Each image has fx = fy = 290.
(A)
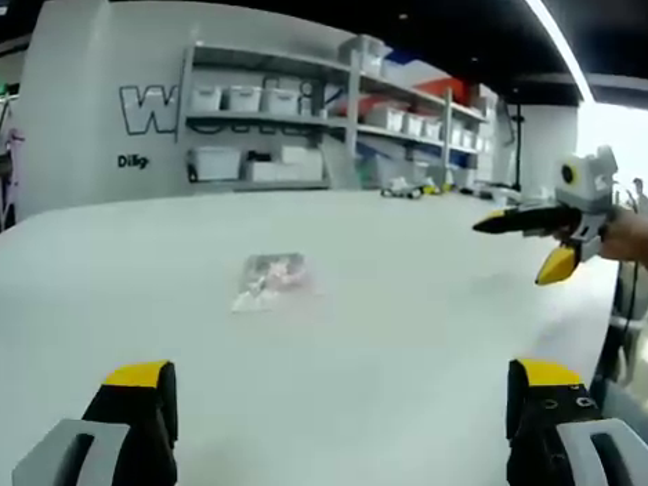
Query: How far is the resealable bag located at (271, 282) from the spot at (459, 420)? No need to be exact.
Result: 253 millimeters.
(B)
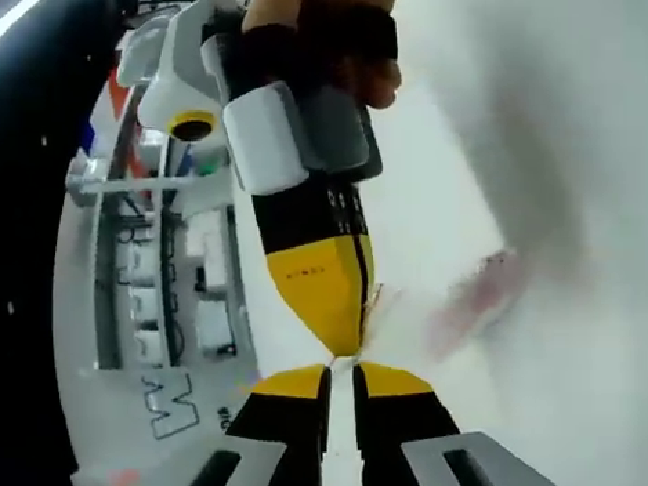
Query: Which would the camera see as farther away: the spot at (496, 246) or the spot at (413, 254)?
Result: The spot at (413, 254).
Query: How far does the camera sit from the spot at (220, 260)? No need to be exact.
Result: 2314 millimeters.
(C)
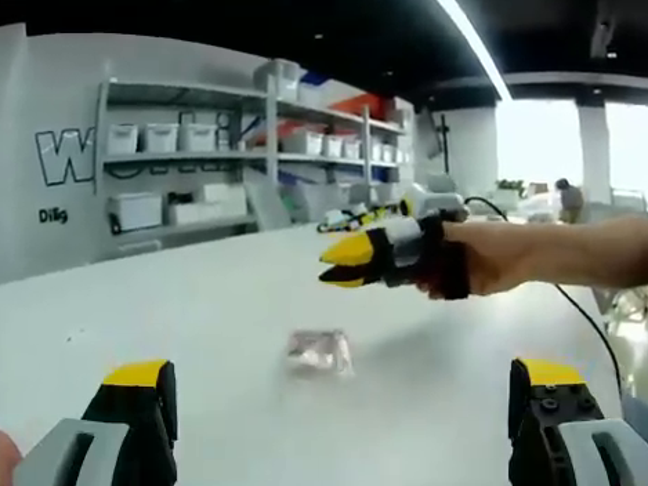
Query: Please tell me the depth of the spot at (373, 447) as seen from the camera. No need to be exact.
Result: 179 millimeters.
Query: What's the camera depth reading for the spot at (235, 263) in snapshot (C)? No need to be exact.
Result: 763 millimeters.
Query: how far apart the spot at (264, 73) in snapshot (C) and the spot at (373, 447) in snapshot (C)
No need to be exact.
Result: 3141 millimeters.
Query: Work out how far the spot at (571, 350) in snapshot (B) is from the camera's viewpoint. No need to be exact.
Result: 114 millimeters.
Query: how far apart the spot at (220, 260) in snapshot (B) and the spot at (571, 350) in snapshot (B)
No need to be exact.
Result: 2417 millimeters.
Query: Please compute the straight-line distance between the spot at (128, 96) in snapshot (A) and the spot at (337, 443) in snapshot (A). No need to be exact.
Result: 2920 millimeters.
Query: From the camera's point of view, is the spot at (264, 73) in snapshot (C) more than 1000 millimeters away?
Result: Yes.
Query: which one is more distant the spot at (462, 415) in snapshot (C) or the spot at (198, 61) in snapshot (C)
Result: The spot at (198, 61) in snapshot (C).
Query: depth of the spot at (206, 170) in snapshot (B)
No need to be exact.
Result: 2646 millimeters.
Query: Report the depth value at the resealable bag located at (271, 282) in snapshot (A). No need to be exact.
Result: 340 millimeters.
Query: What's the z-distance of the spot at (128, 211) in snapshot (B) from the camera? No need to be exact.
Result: 2544 millimeters.
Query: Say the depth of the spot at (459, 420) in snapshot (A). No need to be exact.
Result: 142 millimeters.
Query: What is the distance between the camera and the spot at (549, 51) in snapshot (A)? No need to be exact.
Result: 2469 millimeters.
